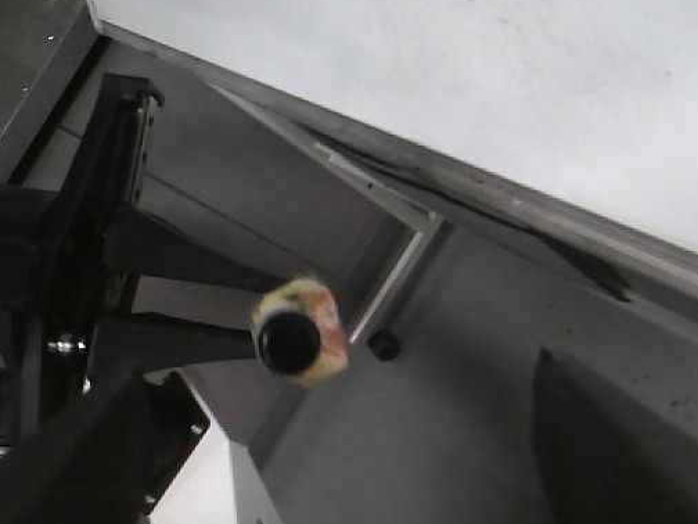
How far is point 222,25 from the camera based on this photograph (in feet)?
1.709

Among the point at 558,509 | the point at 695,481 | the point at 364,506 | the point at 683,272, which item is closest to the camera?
the point at 695,481

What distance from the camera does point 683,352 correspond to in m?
1.078

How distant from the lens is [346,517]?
1381 millimetres

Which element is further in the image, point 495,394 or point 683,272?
point 495,394

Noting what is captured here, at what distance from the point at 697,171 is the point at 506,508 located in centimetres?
104.5

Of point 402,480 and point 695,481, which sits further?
point 402,480

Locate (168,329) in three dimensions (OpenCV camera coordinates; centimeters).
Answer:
(-6.0, 2.2, 22.7)

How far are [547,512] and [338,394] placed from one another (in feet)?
1.701

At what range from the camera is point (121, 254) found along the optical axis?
0.746 feet

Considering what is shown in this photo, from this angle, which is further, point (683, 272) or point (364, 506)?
point (364, 506)

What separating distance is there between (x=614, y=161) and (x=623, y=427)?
204 mm

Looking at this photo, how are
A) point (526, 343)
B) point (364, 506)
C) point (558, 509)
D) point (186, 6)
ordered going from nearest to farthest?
1. point (558, 509)
2. point (186, 6)
3. point (526, 343)
4. point (364, 506)

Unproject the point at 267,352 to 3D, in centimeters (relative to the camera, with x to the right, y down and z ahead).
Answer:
(-1.9, 2.1, 15.9)

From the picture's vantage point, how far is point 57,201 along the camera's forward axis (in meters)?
0.225

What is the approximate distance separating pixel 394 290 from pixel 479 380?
0.276m

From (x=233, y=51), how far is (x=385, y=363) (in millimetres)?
1014

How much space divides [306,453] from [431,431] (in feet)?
1.052

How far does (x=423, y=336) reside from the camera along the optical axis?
55.76 inches

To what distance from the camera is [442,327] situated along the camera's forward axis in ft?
4.577

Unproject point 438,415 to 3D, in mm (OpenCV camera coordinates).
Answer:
(171, 292, 1328)

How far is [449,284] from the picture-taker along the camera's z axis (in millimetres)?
1422

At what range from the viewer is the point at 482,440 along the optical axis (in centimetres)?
125.0
